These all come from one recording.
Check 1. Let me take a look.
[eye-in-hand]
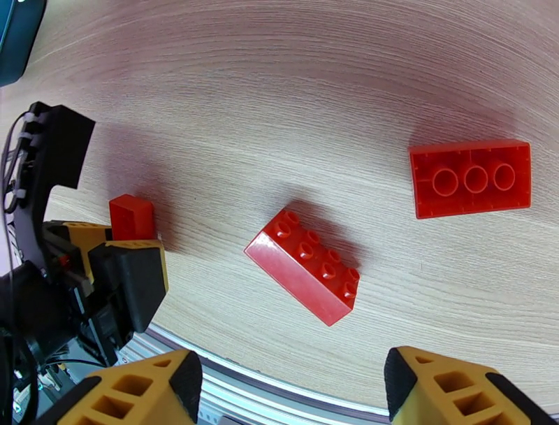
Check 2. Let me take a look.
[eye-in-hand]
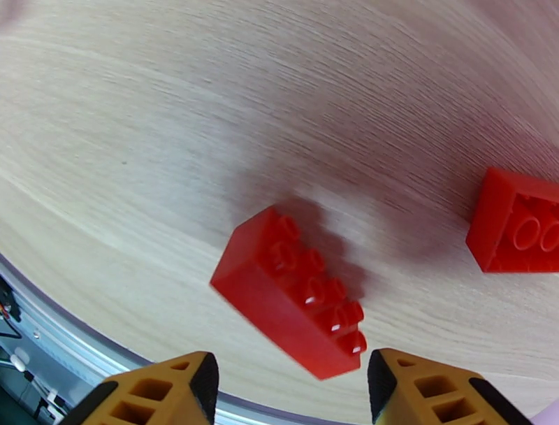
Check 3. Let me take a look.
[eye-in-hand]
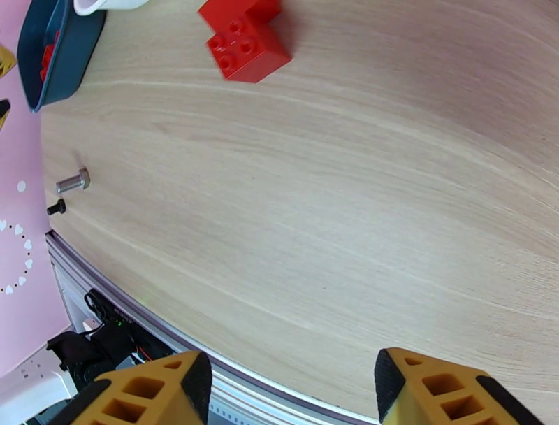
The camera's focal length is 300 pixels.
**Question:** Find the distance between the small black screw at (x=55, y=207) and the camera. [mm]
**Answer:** 351mm

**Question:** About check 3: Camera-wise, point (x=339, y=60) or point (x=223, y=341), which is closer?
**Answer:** point (x=339, y=60)

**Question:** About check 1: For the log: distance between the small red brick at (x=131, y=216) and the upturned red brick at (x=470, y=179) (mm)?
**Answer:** 209mm

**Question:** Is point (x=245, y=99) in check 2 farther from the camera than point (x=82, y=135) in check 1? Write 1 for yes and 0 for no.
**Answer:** 0

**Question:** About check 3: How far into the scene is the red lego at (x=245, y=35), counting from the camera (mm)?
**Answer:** 141mm

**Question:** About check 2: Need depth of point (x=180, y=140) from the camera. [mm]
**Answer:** 96mm

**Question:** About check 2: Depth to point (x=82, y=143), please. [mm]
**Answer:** 99mm

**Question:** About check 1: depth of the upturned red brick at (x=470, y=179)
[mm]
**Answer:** 115mm

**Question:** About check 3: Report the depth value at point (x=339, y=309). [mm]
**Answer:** 225mm

